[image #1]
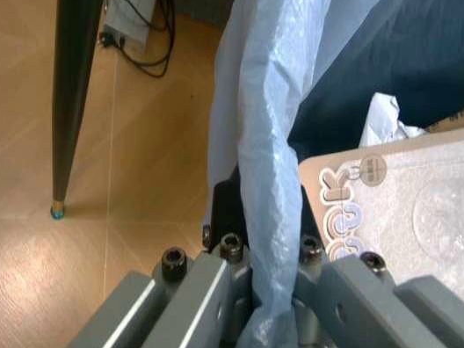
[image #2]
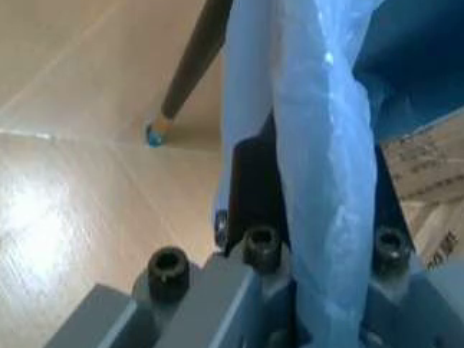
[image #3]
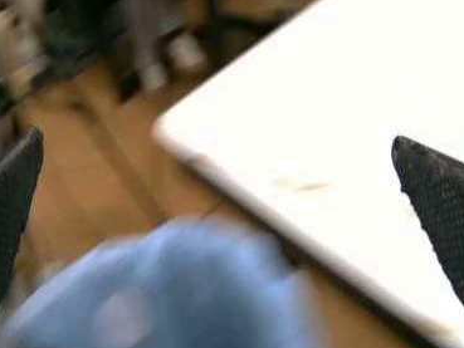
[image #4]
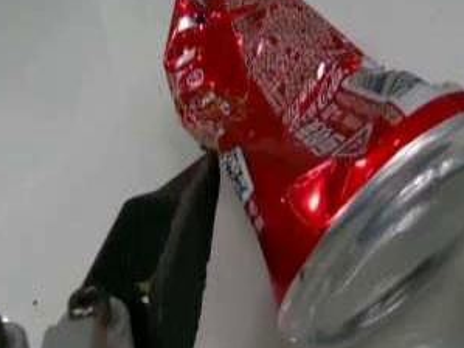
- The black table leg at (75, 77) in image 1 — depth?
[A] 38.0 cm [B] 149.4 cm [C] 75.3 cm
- [A] 38.0 cm
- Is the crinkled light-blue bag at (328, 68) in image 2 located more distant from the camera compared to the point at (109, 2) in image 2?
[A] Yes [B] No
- [B] No
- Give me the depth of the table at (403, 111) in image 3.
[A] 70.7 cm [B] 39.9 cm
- [B] 39.9 cm
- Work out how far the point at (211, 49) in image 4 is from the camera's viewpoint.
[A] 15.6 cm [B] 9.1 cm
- [A] 15.6 cm
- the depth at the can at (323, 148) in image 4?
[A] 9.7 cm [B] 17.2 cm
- [A] 9.7 cm
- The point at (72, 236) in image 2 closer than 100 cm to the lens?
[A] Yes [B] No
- [A] Yes
